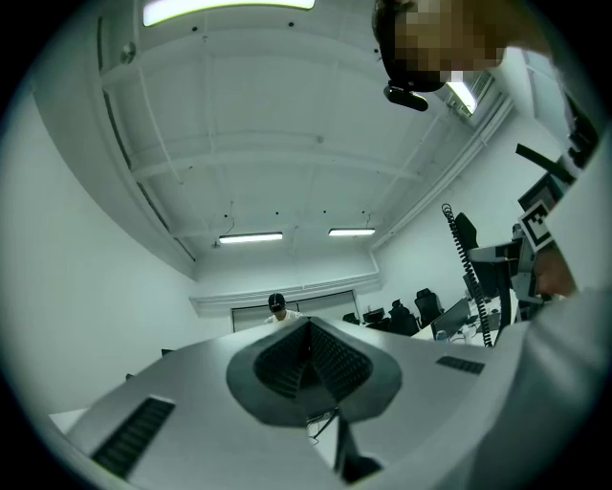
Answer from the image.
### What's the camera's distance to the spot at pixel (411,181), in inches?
Roughly 107 in

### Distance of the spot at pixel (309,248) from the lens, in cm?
Roughly 425 cm

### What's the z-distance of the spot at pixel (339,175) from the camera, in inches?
Roughly 97 in

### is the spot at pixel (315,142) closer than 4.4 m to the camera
Yes

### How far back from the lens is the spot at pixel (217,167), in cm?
Roughly 187 cm

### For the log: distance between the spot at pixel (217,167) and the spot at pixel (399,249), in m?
Roughly 4.47 m

